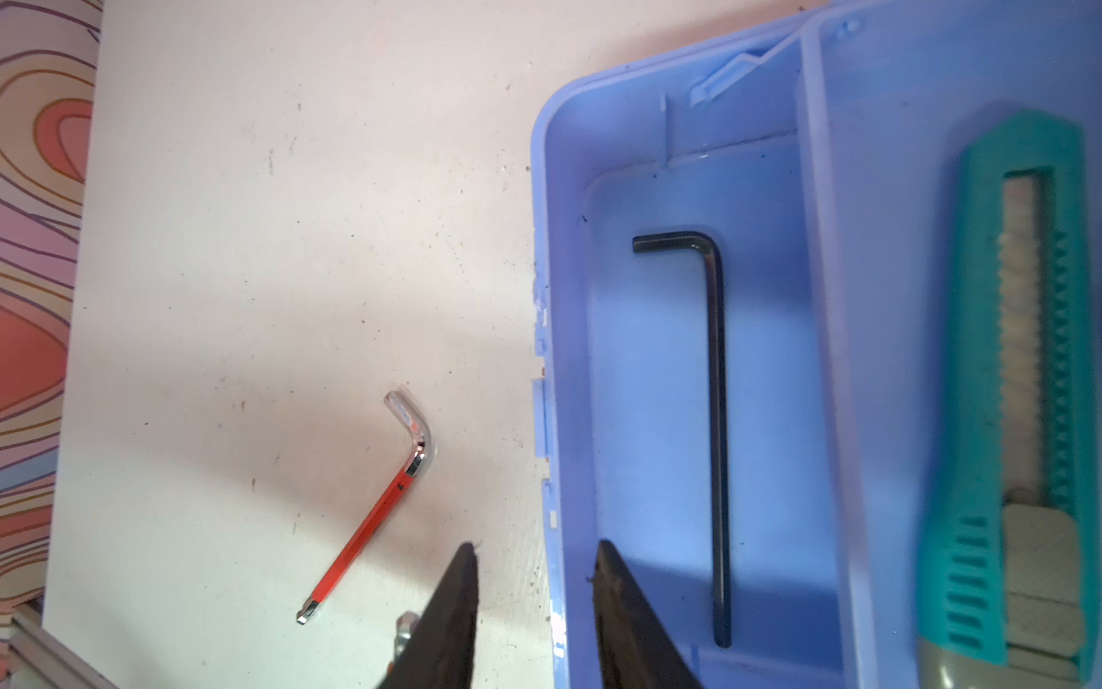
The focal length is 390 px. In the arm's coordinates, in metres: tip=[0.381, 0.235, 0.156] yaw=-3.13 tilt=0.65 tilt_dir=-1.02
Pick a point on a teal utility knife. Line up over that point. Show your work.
Teal utility knife: at (977, 418)
Going straight down, the gripper lands at: (611, 453)
Error right in the image ≈ 0.114 m
Error up in the image ≈ 0.032 m
Image right, in the arm's axes = (cos(yaw), sin(yaw)) = (cos(-3.13), sin(-3.13)) = (-1.000, -0.012)
Image up, in the arm's axes = (-sin(yaw), cos(yaw)) = (0.012, -1.000)
Move = error right × image right + error up × image up = 0.114 × (-1.000, -0.012) + 0.032 × (0.012, -1.000) = (-0.114, -0.033) m
Target = tip + move = (0.381, 0.235) + (-0.114, -0.033) = (0.267, 0.202) m
Distance to move = √((-0.114)² + (-0.033)²) = 0.119 m
Lined up already (within 0.02 m)? 0.119 ≥ 0.02, so no
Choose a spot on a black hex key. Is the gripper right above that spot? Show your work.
Black hex key: at (715, 418)
Going straight down, the gripper lands at: (611, 453)
Error right in the image ≈ 0.055 m
Error up in the image ≈ 0.021 m
Image right, in the arm's axes = (cos(yaw), sin(yaw)) = (cos(-3.13), sin(-3.13)) = (-1.000, -0.012)
Image up, in the arm's axes = (-sin(yaw), cos(yaw)) = (0.012, -1.000)
Move = error right × image right + error up × image up = 0.055 × (-1.000, -0.012) + 0.021 × (0.012, -1.000) = (-0.055, -0.022) m
Target = tip + move = (0.381, 0.235) + (-0.055, -0.022) = (0.326, 0.213) m
Distance to move = √((-0.055)² + (-0.022)²) = 0.059 m
Lined up (within 0.02 m)? 0.059 ≥ 0.02, so no
